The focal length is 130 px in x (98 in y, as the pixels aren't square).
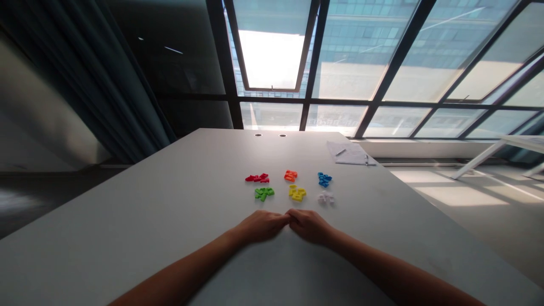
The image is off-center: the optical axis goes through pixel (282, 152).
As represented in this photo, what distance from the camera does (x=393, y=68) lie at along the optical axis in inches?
51.15

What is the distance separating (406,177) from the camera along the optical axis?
160.5 cm

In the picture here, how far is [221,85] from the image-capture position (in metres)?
1.352

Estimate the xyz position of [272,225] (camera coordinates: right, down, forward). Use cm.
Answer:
(-2.7, 25.1, 34.3)

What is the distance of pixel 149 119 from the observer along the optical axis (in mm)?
1331

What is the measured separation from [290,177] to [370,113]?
5.254 feet

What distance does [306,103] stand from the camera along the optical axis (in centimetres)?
150.6

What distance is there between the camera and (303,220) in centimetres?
33.9

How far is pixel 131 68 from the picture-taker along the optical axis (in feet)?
3.577

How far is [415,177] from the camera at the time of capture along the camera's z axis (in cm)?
163.5

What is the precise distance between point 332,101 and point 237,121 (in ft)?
3.890

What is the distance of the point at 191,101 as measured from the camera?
1427 mm

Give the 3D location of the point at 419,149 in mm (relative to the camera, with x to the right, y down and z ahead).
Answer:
(1960, -71, 1901)

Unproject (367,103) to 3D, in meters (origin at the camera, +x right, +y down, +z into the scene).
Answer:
(1.021, -0.799, 1.610)
